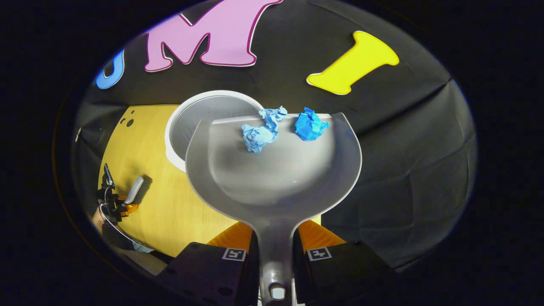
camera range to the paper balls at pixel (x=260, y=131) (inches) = 7.0
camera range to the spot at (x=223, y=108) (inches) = 13.1
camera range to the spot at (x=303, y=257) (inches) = 2.5
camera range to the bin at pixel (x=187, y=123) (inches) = 11.3
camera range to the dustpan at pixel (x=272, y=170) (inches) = 6.9
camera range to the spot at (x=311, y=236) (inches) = 3.5
